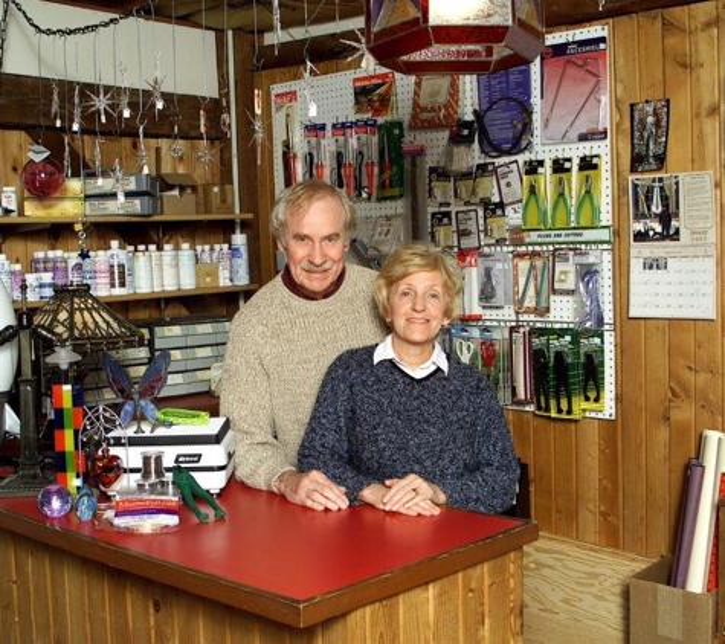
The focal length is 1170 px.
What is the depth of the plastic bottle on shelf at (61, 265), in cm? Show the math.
Edges: (59, 249), (61, 285)
Physical size ≈ 13.4 cm
Apparent size = sqrt((61 - 59)^2 + (285 - 249)^2) = 36 px
Depth = focal length * physical size / apparent size = 1170 * 13.4 / 36 = 435.5 cm
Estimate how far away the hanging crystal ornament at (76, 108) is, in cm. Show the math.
Edges: (79, 85), (76, 132)
Physical size ≈ 18.0 cm
Apparent size = sqrt((79 - 76)^2 + (132 - 85)^2) = 47 px
Depth = focal length * physical size / apparent size = 1170 * 18.0 / 47 = 448.1 cm
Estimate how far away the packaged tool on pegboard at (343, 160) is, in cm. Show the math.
Edges: (350, 121), (350, 197)
Physical size ≈ 31.5 cm
Apparent size = 197 - 121 = 76 px
Depth = focal length * physical size / apparent size = 1170 * 31.5 / 76 = 484.9 cm
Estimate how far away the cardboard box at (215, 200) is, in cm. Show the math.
Edges: (198, 200), (233, 201)
Physical size ≈ 15.1 cm
Apparent size = sqrt((233 - 198)^2 + (201 - 200)^2) = 35 px
Depth = focal length * physical size / apparent size = 1170 * 15.1 / 35 = 504.8 cm
